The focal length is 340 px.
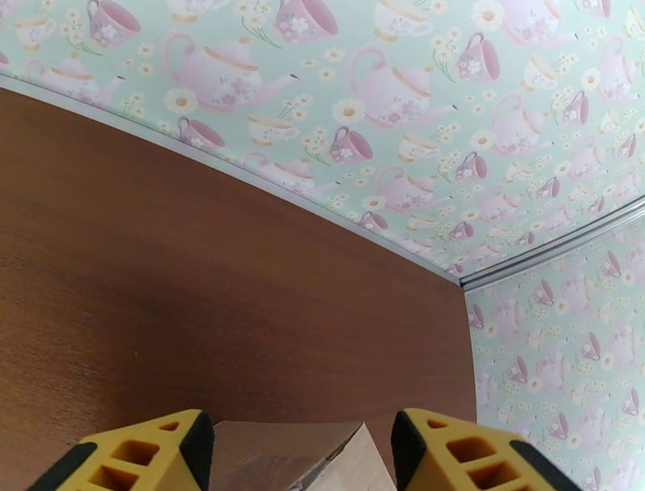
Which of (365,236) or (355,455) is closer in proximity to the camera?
(355,455)

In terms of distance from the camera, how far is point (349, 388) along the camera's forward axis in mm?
401

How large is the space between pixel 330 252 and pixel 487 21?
0.357 meters

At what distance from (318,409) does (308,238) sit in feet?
0.706

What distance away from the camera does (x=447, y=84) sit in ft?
1.036

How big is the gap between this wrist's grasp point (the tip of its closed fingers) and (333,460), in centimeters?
8.8

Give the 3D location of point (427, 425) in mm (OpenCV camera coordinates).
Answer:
(32, 44, 76)

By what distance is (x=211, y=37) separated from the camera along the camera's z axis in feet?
0.865

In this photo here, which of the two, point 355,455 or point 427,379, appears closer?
point 355,455

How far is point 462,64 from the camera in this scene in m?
0.287

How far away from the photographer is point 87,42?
233 mm

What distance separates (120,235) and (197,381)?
0.150m

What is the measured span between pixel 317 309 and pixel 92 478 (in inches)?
14.54

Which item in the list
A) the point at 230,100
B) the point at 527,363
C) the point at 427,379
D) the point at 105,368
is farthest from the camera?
the point at 527,363

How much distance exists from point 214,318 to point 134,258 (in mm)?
97

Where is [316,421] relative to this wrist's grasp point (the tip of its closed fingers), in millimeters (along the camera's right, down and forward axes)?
(10, 140, 259)

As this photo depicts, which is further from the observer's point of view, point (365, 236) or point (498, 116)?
point (365, 236)

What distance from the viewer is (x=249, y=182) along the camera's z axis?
1.390ft

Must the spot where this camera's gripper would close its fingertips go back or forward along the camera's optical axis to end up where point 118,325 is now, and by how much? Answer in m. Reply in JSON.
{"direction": "forward", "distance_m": 0.160}

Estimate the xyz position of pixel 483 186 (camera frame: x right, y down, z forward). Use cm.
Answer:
(28.4, -10.6, 48.0)

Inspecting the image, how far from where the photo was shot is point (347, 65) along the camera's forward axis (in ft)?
0.991

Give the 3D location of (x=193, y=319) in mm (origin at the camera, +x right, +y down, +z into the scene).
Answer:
(-104, 61, 301)

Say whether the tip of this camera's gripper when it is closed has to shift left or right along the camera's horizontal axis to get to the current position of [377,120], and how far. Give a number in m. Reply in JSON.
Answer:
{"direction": "right", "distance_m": 0.082}

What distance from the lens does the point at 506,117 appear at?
0.346 metres

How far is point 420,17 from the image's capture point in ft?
0.799

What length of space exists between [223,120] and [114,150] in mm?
132

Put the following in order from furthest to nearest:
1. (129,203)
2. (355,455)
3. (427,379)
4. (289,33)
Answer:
(427,379)
(129,203)
(289,33)
(355,455)
